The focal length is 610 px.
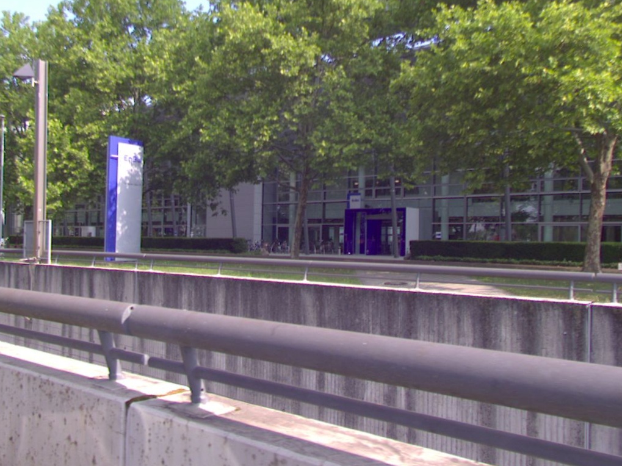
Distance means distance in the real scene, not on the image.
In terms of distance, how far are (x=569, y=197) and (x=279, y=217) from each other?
82.0 feet

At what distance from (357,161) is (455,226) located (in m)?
24.9

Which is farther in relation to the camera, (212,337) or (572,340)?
(212,337)

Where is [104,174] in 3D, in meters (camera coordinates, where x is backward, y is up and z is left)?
(-31.13, 3.00, 10.89)

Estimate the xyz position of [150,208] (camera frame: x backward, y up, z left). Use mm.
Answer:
(-28657, 1117, 7735)

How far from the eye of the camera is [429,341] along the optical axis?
1017 centimetres

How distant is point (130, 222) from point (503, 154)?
53.8 feet

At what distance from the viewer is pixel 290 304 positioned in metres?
11.9

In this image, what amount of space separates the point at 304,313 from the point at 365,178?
1273 centimetres

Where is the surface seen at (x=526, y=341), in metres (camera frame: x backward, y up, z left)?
(-9.28, -1.55, -3.14)

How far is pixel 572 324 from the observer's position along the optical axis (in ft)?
29.3

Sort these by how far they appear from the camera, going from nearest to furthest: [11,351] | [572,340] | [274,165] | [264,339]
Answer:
[572,340] → [264,339] → [11,351] → [274,165]

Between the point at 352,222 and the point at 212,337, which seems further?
the point at 352,222

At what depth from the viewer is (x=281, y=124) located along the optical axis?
79.4ft

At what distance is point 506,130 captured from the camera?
18.7 m

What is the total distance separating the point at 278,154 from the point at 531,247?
1372 centimetres

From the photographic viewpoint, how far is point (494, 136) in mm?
21661

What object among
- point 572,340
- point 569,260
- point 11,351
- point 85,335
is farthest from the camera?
point 569,260

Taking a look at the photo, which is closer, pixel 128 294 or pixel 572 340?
pixel 572 340

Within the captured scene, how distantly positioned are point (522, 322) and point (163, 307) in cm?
814

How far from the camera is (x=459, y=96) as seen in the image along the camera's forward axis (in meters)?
21.8

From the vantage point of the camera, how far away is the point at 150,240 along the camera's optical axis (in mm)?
28617

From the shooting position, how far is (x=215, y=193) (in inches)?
1209
